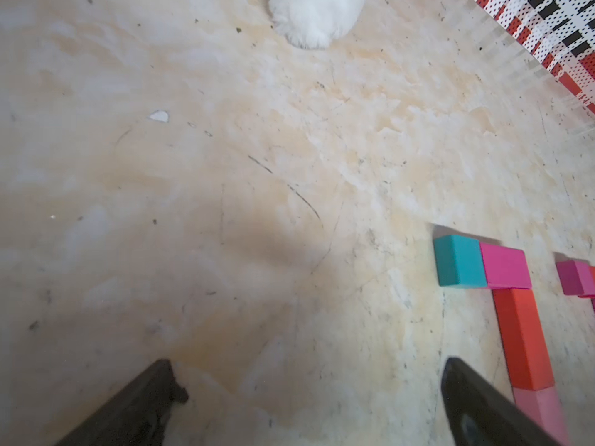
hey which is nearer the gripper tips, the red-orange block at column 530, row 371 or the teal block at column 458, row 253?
the teal block
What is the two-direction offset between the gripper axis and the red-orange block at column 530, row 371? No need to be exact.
0.15 m right and 0.08 m down
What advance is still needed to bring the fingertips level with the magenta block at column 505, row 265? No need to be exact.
0.10 m
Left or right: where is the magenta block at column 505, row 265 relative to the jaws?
right
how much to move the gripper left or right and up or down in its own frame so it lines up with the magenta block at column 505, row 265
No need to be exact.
0.14 m right and 0.03 m down
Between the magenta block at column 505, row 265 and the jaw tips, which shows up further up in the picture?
the magenta block at column 505, row 265
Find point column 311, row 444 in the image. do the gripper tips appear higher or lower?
higher
